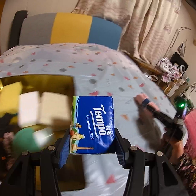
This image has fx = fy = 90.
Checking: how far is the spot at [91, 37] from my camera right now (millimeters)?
roughly 813 millimeters
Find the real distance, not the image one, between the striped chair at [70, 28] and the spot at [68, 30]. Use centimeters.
roughly 2.9 centimeters
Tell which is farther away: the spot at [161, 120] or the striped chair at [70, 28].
the striped chair at [70, 28]
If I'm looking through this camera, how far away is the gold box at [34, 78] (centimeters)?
roughly 22.6 centimeters
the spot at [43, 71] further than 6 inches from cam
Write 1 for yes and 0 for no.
1
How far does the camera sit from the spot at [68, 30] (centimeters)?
roughly 70.0 centimeters
